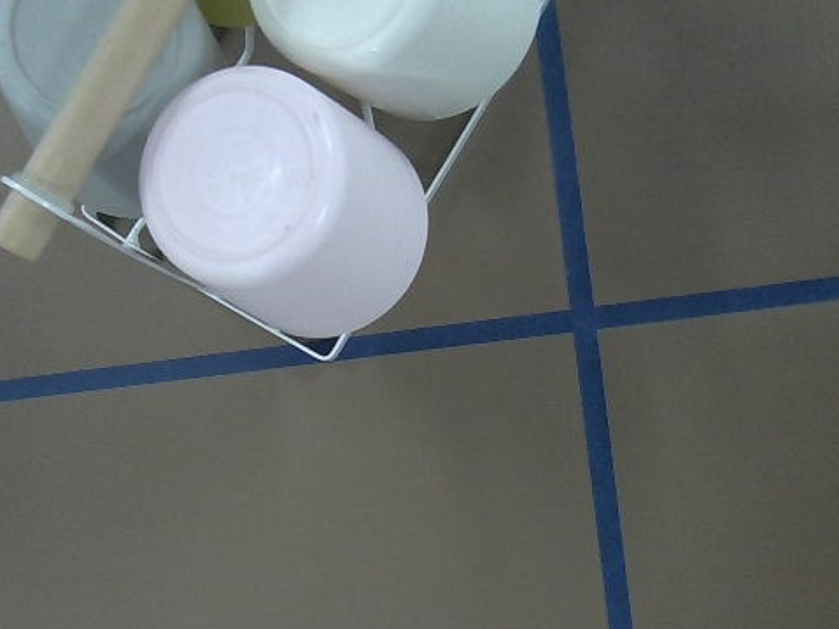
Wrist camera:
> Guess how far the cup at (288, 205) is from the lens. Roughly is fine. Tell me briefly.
Estimated at 207 millimetres.
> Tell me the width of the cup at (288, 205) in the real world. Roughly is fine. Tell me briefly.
Approximately 58 millimetres.
